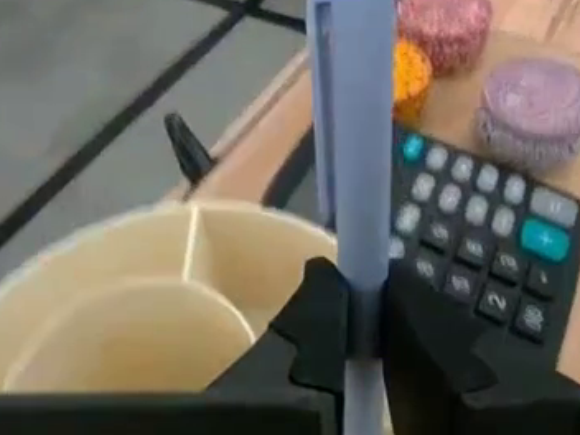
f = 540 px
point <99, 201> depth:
155.1 centimetres
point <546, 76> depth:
31.2 centimetres
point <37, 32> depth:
213.1 centimetres
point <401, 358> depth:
8.3 centimetres
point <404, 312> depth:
8.1 centimetres
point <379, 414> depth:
10.3 centimetres
